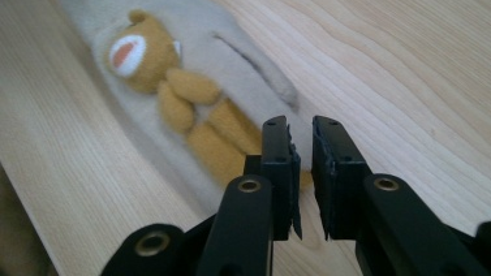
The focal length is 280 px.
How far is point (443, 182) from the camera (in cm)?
17.1
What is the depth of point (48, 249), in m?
0.161
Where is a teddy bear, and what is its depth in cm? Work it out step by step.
Location: (199, 113)
Edges: (160, 116), (202, 75)
Apparent span = sqrt((202 - 160)^2 + (116 - 75)^2) = 59 px
Real span: about 3.2 cm
Distance = focal length * real span / apparent span = 280 * 3.2 / 59 = 15.2 cm
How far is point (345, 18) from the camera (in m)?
0.217
